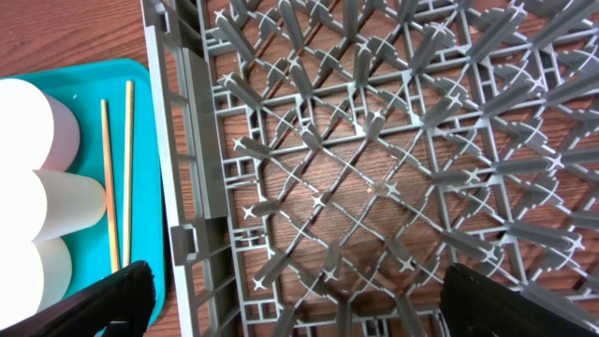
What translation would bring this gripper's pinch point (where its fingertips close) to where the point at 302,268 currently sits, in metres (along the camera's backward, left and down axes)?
(-0.207, -0.006, 0.065)

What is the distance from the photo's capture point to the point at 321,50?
0.285 metres

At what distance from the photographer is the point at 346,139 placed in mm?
290

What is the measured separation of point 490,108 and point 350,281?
199mm

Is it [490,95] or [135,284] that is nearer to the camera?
[135,284]

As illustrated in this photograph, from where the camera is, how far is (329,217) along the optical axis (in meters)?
0.300

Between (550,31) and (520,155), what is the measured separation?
0.103 m

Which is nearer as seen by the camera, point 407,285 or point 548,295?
point 548,295

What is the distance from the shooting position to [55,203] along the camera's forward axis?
0.273 m

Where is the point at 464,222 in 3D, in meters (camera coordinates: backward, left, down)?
(-0.276, -0.153, 0.050)

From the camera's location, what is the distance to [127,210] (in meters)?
0.341

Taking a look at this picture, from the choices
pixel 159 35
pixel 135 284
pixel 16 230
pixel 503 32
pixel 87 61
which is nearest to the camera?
pixel 135 284

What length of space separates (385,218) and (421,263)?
51mm

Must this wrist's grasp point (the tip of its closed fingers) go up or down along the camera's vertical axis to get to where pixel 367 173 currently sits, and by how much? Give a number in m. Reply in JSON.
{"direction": "up", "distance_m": 0.029}

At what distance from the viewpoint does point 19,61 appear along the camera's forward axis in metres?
0.390

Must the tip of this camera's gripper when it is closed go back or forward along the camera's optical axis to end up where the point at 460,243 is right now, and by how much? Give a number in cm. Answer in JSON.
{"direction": "forward", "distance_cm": 13.9}

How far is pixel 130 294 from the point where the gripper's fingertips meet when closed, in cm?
4.7

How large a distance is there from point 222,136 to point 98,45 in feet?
0.686

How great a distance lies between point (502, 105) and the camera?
235 mm

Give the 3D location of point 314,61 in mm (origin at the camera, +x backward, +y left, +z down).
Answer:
(-311, -18, -108)

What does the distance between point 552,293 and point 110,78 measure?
48.5cm

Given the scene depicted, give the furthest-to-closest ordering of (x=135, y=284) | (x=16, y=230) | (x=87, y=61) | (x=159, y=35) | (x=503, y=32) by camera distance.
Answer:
(x=87, y=61) → (x=16, y=230) → (x=159, y=35) → (x=503, y=32) → (x=135, y=284)

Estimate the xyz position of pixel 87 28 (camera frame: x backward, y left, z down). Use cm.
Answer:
(-37.5, 26.1, -17.3)

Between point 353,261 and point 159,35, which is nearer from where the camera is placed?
point 159,35

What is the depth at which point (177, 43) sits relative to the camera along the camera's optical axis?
27.3cm

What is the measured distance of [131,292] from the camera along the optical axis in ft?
0.271

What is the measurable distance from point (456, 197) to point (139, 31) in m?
0.394
